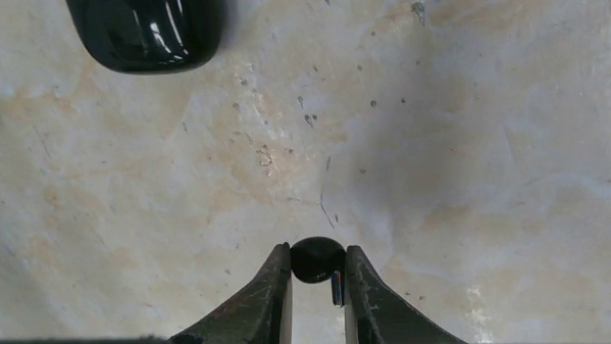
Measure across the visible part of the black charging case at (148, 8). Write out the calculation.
Physical size ≈ 5.1 cm
Edge pixels: (69, 8), (223, 8)
Size in pixels = 223 - 69 = 154 px
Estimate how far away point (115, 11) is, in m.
0.14
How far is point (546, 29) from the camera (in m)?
0.12
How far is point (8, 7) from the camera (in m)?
0.18
